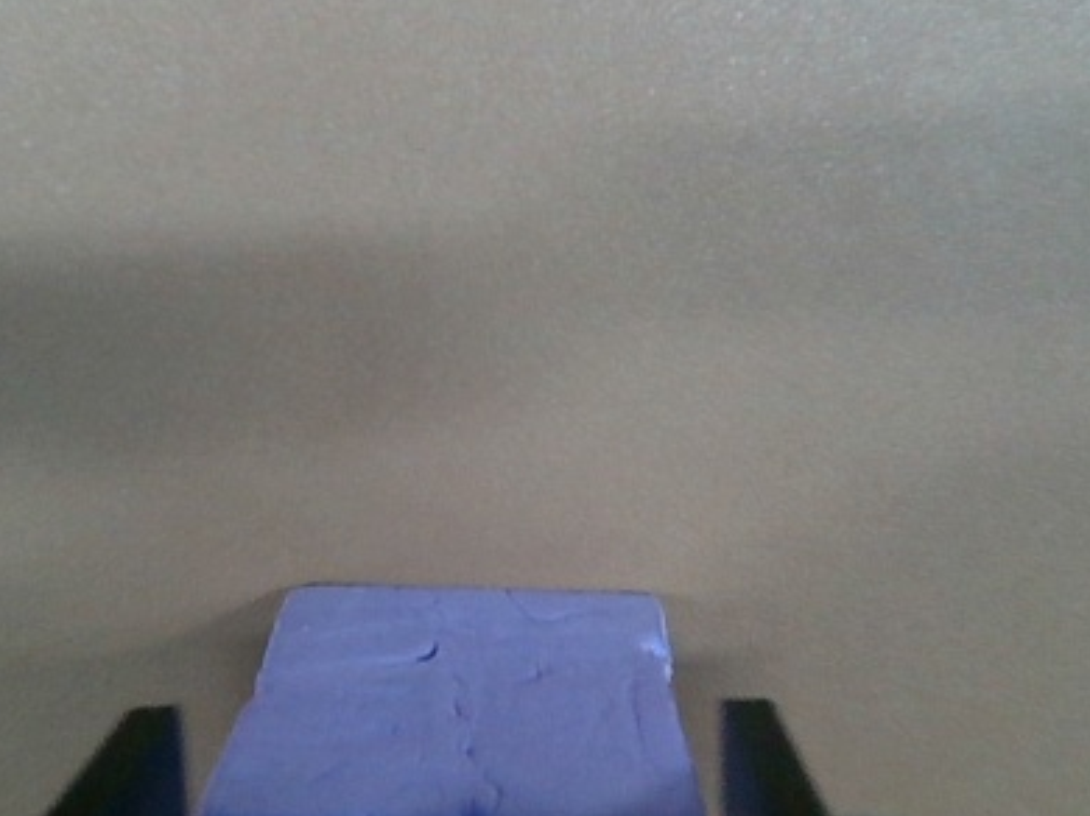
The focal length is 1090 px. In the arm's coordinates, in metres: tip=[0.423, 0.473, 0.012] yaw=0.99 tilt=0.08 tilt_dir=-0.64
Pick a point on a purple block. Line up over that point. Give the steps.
Purple block: at (451, 783)
Going straight down, the gripper lands at: (455, 730)
Gap right in the picture ≈ 0.001 m
Gap up in the picture ≈ 0.014 m (measured parallel to the ground, though from here the point appears below the landing spot)
Picture right, in the arm's axes = (cos(yaw), sin(yaw)) = (cos(0.99), sin(0.99)) = (0.549, 0.836)
Picture up, in the arm's axes = (-sin(yaw), cos(yaw)) = (-0.836, 0.549)
Move = gap right × picture right + gap up × picture up = 0.001 × (0.549, 0.836) + 0.014 × (-0.836, 0.549) = (-0.011, 0.009) m
Target = tip + move = (0.423, 0.473) + (-0.011, 0.009) = (0.412, 0.482) m
Length of the move = √((-0.011)² + 0.009²) = 0.014 m
Lined up before moving (within 0.02 m)? 0.014 < 0.02, so yes
